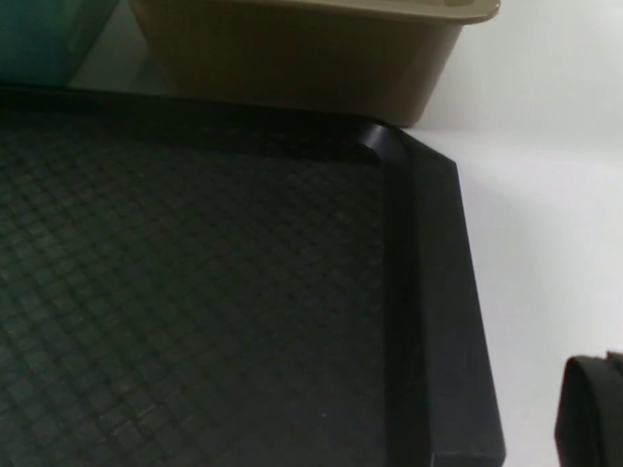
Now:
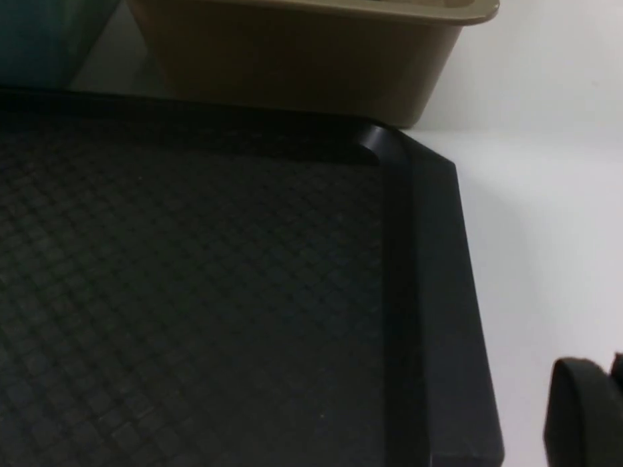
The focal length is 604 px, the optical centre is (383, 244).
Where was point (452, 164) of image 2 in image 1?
[453, 163]
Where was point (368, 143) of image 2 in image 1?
[369, 141]
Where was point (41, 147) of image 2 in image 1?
[42, 144]
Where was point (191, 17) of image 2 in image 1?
[192, 15]
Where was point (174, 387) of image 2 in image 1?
[175, 386]
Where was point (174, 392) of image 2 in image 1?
[175, 390]
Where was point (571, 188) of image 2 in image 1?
[572, 188]
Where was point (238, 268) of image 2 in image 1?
[239, 267]
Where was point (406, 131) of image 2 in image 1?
[408, 130]
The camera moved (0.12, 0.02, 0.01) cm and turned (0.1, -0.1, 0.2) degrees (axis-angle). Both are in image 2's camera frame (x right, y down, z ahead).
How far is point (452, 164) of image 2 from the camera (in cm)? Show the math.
In image 1: (453, 163)
Lens distortion: small
With the camera's turn undone = (453, 163) rotated by (-0.1, 0.1, -0.2) degrees = (454, 164)
Shift in x = 454 - 452 = 2 px, too small to triangulate
Depth: about 32.1 cm
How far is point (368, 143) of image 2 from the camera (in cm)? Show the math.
In image 1: (369, 141)
Lens distortion: small
With the camera's turn undone = (369, 141) rotated by (-0.1, 0.1, -0.2) degrees = (370, 142)
Shift in x = 370 - 368 = 2 px, too small to triangulate
Depth: about 38.3 cm
